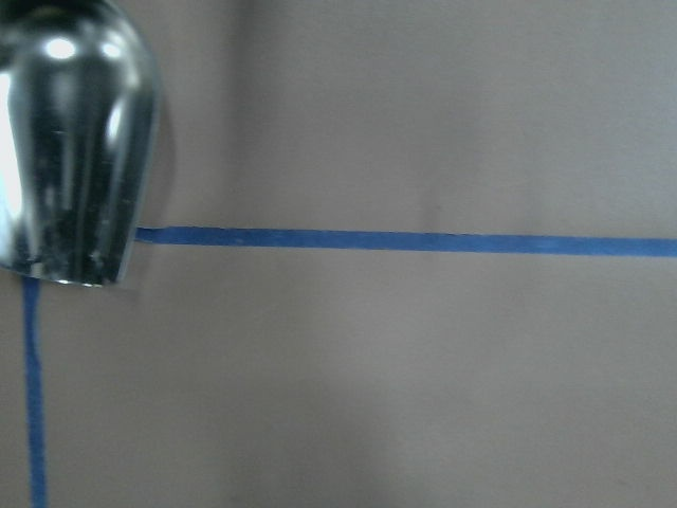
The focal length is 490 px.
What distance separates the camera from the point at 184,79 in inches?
9.91

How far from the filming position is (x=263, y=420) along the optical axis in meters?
0.278

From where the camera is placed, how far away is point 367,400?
27.6cm

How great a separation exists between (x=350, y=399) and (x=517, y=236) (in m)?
0.129

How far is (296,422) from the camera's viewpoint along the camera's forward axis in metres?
0.278

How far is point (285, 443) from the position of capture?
27.9cm

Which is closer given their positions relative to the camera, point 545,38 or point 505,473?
point 545,38

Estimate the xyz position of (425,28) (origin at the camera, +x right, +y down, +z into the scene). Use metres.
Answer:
(0.044, -0.114, 0.249)

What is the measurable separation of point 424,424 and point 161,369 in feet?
0.498

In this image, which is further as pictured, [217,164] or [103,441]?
[103,441]

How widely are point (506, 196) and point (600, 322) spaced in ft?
0.291

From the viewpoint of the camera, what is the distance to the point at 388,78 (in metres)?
0.252

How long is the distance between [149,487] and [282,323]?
0.126m

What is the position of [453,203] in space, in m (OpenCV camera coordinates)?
(0.061, -0.026, 0.261)

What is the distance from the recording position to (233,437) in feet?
0.915

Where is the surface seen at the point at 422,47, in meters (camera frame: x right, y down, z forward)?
(0.042, -0.105, 0.250)

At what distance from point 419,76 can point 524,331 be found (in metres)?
0.149

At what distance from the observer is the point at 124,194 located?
250 millimetres

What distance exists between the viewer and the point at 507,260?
265 millimetres

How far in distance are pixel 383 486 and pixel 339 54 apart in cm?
24.0

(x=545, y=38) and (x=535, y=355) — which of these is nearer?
(x=545, y=38)
